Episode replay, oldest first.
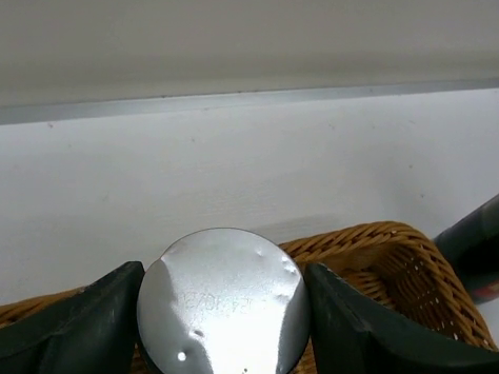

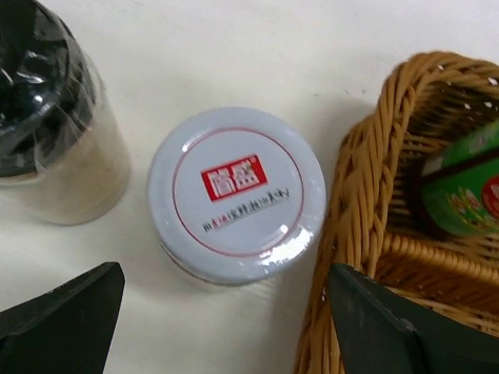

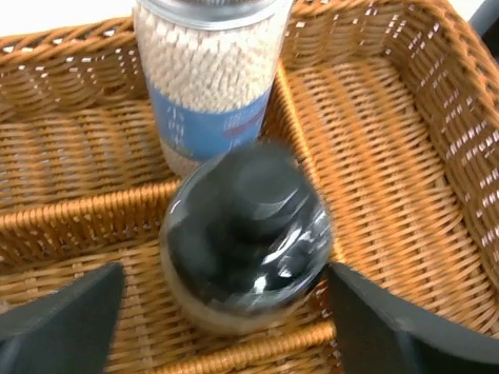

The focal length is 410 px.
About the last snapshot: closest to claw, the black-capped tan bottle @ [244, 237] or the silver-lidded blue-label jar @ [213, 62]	the black-capped tan bottle
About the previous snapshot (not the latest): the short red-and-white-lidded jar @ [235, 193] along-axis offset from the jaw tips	1.5cm
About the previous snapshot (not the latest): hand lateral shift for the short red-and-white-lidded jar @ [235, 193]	0.4cm right
